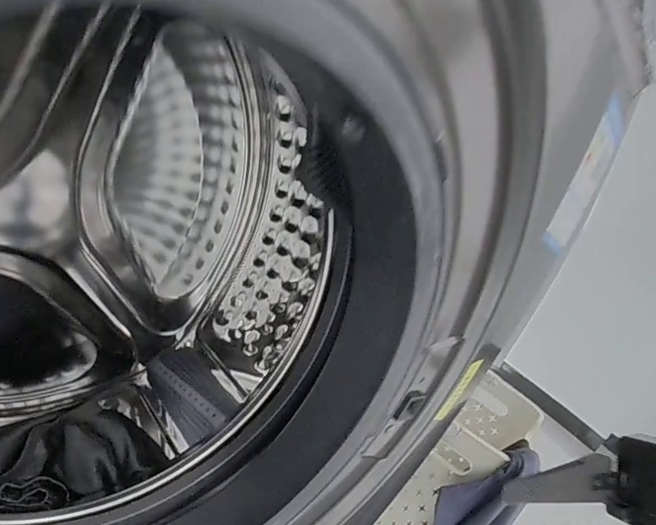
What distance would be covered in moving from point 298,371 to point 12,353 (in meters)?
0.305

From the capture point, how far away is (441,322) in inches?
10.16

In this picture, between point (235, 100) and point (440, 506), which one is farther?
point (440, 506)

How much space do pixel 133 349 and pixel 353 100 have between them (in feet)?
1.385

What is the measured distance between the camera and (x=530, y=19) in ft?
0.556

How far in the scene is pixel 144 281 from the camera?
1.451 ft

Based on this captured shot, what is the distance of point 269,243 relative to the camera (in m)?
0.470

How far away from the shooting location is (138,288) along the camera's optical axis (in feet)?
1.436

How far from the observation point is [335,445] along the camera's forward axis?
251mm

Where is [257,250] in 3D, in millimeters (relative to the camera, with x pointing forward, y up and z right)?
(479, 14, -77)

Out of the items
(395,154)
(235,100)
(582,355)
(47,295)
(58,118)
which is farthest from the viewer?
(582,355)

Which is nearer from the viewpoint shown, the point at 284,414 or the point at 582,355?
the point at 284,414

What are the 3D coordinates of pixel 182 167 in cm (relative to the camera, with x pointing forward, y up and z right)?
(44.0, 10.2, -14.6)

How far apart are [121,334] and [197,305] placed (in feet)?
0.320

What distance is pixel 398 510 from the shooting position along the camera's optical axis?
0.632 m

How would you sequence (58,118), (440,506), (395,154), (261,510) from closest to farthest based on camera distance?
(395,154)
(261,510)
(58,118)
(440,506)

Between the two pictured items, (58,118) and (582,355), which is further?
(582,355)

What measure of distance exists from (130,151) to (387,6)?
0.313 metres

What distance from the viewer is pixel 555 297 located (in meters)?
2.218

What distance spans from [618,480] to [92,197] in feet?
1.410

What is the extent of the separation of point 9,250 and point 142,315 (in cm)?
16.8

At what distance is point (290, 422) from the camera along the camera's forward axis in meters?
0.278

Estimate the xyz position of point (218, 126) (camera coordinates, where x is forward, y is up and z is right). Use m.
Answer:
(0.445, 0.144, -0.109)
